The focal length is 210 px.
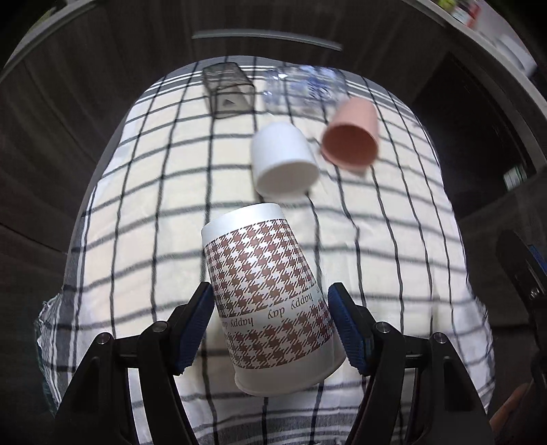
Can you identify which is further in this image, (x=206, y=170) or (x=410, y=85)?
(x=410, y=85)

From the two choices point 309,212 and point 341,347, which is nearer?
point 341,347

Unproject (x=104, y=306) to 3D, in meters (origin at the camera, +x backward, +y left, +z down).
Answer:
(-0.175, 0.196, 0.085)

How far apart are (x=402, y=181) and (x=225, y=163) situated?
0.860 feet

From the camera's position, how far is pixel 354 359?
0.07 metres

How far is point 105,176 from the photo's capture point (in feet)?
0.74

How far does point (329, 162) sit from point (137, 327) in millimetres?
311

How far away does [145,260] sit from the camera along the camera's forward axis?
20.0cm

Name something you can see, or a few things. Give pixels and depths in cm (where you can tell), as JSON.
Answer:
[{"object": "checked cloth", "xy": [153, 191], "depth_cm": 22.6}, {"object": "pink cup", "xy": [351, 133], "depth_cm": 24.1}, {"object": "smoky square glass", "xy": [227, 90]}, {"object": "white cup", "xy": [281, 159], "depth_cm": 18.1}, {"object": "brown houndstooth paper cup", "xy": [266, 294], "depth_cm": 8.8}, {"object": "clear printed jar", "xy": [304, 87]}]

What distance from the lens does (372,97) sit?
339mm

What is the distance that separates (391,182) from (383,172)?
0.067 ft

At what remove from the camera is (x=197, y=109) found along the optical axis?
0.28m

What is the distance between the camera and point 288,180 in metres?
0.21

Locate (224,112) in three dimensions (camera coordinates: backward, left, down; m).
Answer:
(-0.276, 0.072, -0.183)

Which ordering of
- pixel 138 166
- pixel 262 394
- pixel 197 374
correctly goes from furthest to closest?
1. pixel 138 166
2. pixel 197 374
3. pixel 262 394

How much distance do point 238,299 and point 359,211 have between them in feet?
0.69

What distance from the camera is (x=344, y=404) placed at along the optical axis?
174mm

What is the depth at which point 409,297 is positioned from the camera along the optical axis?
21.7 cm
